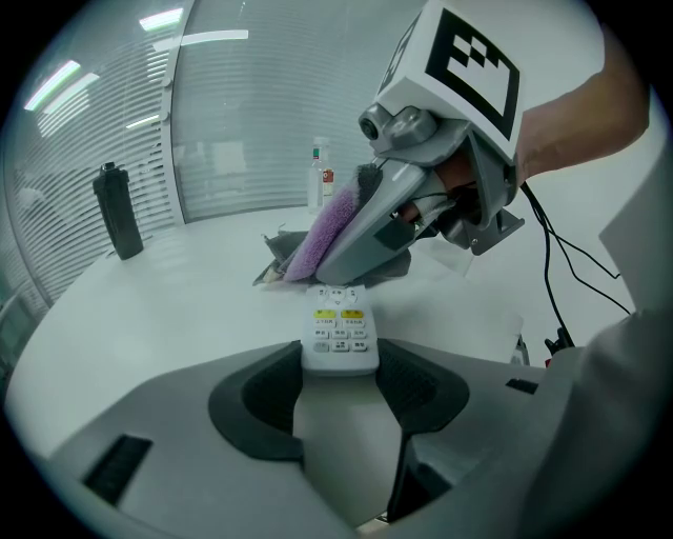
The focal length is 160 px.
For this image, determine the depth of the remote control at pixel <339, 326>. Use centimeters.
Around 9.7 centimeters.
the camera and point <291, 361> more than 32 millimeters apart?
Yes.
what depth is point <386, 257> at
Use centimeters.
Around 9.5 centimeters.
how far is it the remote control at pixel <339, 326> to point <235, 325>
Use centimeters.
Around 8.7 centimeters.
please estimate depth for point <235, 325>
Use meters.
Around 0.113 meters.
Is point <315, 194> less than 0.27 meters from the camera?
No.
